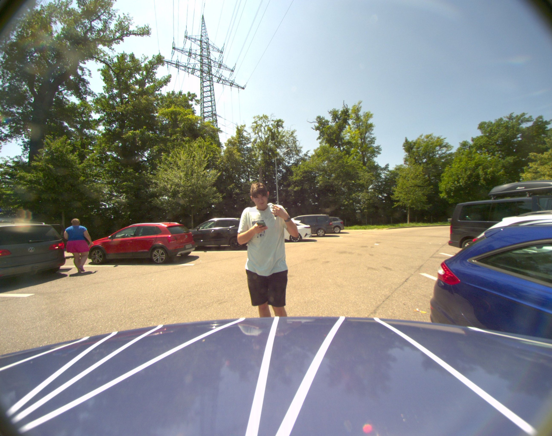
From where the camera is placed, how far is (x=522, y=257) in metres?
1.36

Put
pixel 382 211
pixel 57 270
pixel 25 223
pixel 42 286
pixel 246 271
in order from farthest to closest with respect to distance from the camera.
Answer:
pixel 382 211
pixel 25 223
pixel 57 270
pixel 42 286
pixel 246 271

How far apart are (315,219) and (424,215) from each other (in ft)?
109

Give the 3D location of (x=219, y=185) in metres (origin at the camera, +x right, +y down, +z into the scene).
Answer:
(-6.89, -4.07, 23.07)

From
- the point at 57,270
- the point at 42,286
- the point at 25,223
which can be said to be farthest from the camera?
the point at 25,223

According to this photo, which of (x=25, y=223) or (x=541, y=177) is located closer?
(x=541, y=177)

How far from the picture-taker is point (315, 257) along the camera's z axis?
7896 millimetres

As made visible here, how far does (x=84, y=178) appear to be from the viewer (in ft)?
41.0

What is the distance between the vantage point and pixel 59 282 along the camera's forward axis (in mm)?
5584

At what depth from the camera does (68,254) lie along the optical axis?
5869mm

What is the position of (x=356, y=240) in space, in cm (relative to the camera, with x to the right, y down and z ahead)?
(521, 136, 1273)

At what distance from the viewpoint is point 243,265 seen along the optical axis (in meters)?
2.01

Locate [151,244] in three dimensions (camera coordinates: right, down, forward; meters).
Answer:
(-4.43, 0.86, 6.83)

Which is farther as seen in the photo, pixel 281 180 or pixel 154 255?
pixel 281 180

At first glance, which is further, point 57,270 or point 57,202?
point 57,202

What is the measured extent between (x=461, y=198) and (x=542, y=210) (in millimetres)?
27644

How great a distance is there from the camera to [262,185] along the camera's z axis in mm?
28647

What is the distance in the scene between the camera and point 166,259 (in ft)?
22.2

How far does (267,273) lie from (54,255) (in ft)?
24.3

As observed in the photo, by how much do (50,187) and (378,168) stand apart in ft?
130

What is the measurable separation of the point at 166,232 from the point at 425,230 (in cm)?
2237

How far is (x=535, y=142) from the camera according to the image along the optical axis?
143 feet

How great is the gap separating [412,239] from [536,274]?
45.1 feet
